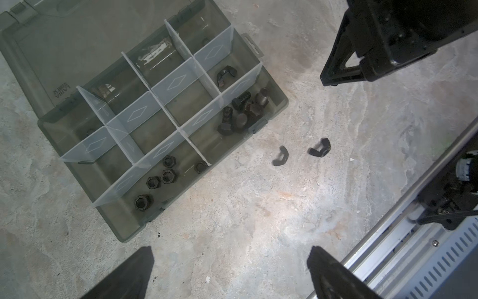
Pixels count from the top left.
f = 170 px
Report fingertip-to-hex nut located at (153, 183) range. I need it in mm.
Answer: approximately 214 millimetres
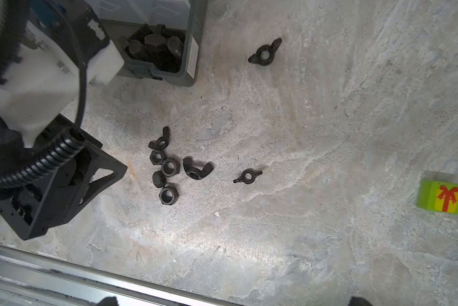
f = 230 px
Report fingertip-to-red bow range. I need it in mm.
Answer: approximately 258 millimetres
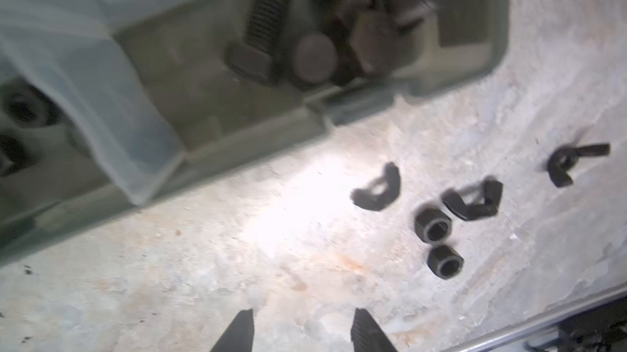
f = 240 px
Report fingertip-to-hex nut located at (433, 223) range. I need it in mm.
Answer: approximately 117 millimetres
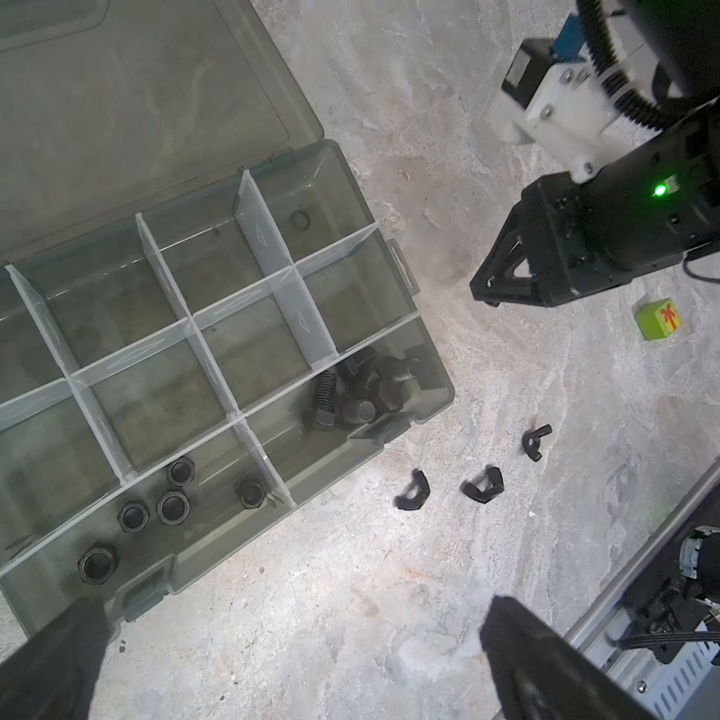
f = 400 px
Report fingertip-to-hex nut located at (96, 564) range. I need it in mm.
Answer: approximately 217 millimetres
